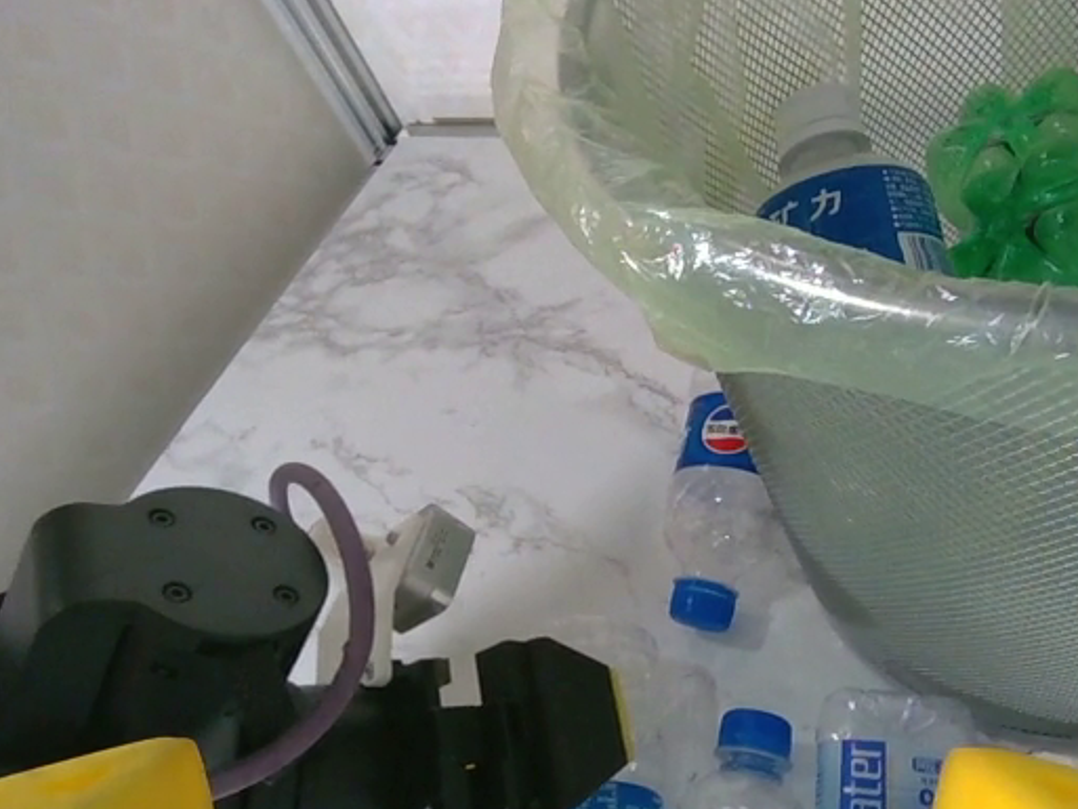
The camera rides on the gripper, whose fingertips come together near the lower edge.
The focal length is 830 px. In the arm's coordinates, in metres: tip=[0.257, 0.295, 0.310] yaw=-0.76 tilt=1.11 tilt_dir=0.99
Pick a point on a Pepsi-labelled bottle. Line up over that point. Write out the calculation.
Pepsi-labelled bottle: at (726, 509)
Spot straight below the gripper: below the picture
Gap right in the picture ≈ -0.013 m
Gap up in the picture ≈ 0.199 m
Picture right, in the arm's axes = (cos(yaw), sin(yaw)) = (cos(-0.76), sin(-0.76)) = (0.725, -0.689)
Picture up, in the arm's axes = (-sin(yaw), cos(yaw)) = (0.689, 0.725)
Move = gap right × picture right + gap up × picture up = -0.013 × (0.725, -0.689) + 0.199 × (0.689, 0.725) = (0.128, 0.153) m
New position = tip + move = (0.257, 0.295) + (0.128, 0.153) = (0.385, 0.448) m
Length of the move = √(0.128² + 0.153²) = 0.199 m
Lined up before the move (within 0.02 m)? 0.199 ≥ 0.02, so no
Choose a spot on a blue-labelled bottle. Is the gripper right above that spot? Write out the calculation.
Blue-labelled bottle: at (852, 192)
Spot straight below the gripper: below the picture
Gap right in the picture ≈ 0.063 m
Gap up in the picture ≈ 0.205 m
Picture right, in the arm's axes = (cos(yaw), sin(yaw)) = (cos(-0.76), sin(-0.76)) = (0.725, -0.689)
Picture up, in the arm's axes = (-sin(yaw), cos(yaw)) = (0.689, 0.725)
Move = gap right × picture right + gap up × picture up = 0.063 × (0.725, -0.689) + 0.205 × (0.689, 0.725) = (0.187, 0.105) m
New position = tip + move = (0.257, 0.295) + (0.187, 0.105) = (0.444, 0.400) m
Length of the move = √(0.187² + 0.105²) = 0.214 m
Lined up (within 0.02 m)? 0.214 ≥ 0.02, so no
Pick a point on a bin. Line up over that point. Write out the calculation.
Bin: at (736, 274)
Spot straight below the gripper: below the picture
Gap right in the picture ≈ 0.028 m
Gap up in the picture ≈ 0.086 m
Picture right, in the arm's axes = (cos(yaw), sin(yaw)) = (cos(-0.76), sin(-0.76)) = (0.725, -0.689)
Picture up, in the arm's axes = (-sin(yaw), cos(yaw)) = (0.689, 0.725)
Move = gap right × picture right + gap up × picture up = 0.028 × (0.725, -0.689) + 0.086 × (0.689, 0.725) = (0.080, 0.043) m
New position = tip + move = (0.257, 0.295) + (0.080, 0.043) = (0.337, 0.338) m
Length of the move = √(0.080² + 0.043²) = 0.091 m
Lined up before the move (within 0.02 m)? 0.091 ≥ 0.02, so no
